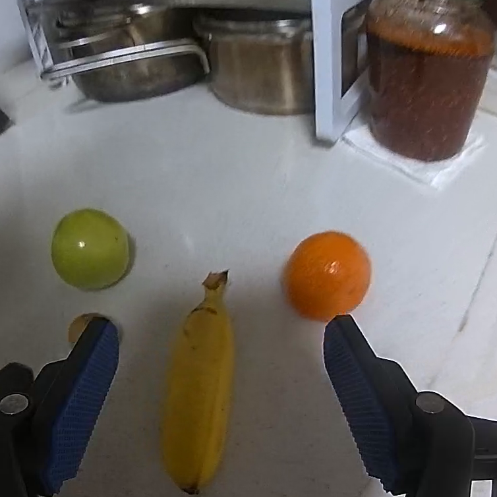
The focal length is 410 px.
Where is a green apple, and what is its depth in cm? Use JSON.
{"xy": [91, 242], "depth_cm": 22.1}
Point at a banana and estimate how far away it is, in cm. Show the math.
Location: (205, 352)
Edges: (168, 377), (232, 385)
Span in pixels = √((232 − 168)² + (385 − 377)²) = 64 px
Physical span ≈ 2.8 cm
Depth = focal length × physical span / span in pixels = 410 × 2.8 / 64 = 17.9 cm
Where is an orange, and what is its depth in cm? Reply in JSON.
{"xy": [329, 269], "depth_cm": 18.6}
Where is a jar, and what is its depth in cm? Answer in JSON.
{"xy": [428, 28], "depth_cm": 22.4}
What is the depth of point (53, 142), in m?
0.40
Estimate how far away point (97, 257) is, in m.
0.22
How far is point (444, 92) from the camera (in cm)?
24.5
